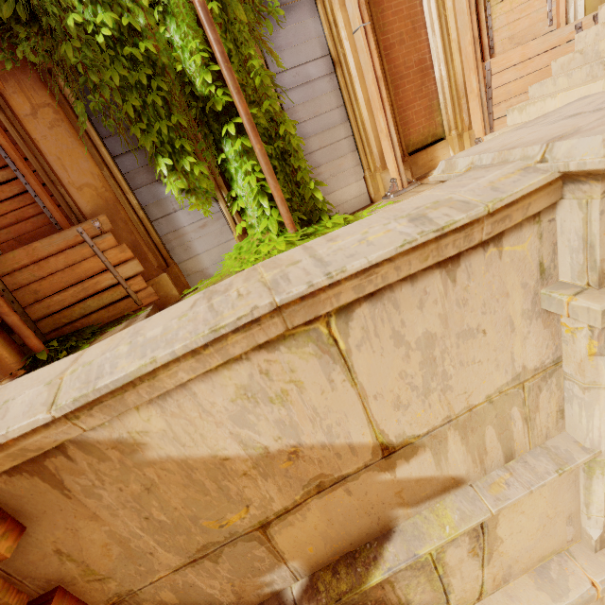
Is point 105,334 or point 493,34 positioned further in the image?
point 493,34

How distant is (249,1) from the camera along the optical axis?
15.2 feet

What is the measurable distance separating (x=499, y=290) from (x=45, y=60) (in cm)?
602

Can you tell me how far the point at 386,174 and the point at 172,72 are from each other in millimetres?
4040

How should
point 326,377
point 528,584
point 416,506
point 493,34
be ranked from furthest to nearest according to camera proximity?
point 493,34 → point 528,584 → point 416,506 → point 326,377

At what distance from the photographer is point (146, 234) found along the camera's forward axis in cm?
519

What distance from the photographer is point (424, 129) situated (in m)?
6.62

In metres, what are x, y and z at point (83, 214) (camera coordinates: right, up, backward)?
(-3.43, 1.39, -4.75)

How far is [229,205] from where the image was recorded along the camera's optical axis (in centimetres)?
549

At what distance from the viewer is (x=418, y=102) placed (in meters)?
6.41

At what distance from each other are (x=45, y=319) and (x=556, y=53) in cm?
1013

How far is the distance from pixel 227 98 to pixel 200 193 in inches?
56.3

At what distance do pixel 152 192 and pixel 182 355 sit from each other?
545cm

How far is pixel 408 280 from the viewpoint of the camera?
763 millimetres

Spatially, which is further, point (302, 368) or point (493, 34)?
point (493, 34)

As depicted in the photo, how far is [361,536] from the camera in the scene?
1047mm

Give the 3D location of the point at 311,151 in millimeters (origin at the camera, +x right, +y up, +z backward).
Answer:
(172, 2893, -5805)

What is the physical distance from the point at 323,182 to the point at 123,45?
3.42 m

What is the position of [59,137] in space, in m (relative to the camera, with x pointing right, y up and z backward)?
(-3.53, 2.39, -4.39)

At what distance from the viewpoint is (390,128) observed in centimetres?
568

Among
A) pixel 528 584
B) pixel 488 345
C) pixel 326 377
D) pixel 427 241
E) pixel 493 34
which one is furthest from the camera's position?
pixel 493 34

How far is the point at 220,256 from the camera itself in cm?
582
